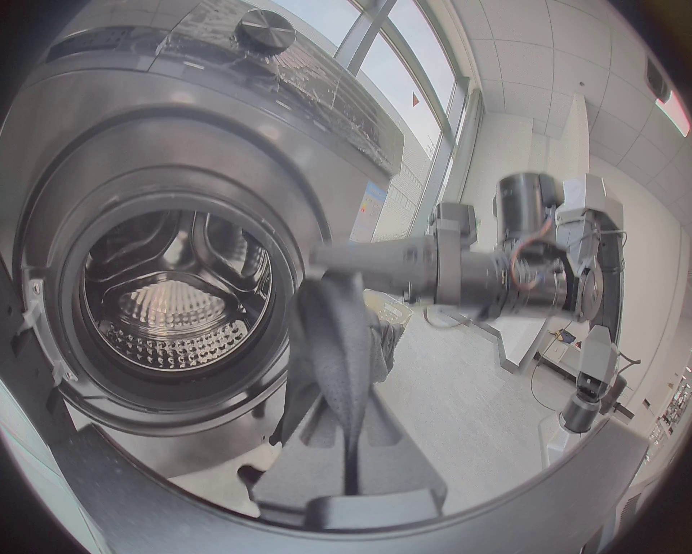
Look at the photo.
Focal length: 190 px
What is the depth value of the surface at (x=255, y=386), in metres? 0.291 m
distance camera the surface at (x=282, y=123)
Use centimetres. 15.2 cm
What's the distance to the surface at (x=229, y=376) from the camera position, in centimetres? 26.7 cm
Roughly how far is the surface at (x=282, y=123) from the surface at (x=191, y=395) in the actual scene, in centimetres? 39.4 cm
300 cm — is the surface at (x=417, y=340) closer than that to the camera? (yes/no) Yes
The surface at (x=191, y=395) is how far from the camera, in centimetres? 21.2 cm
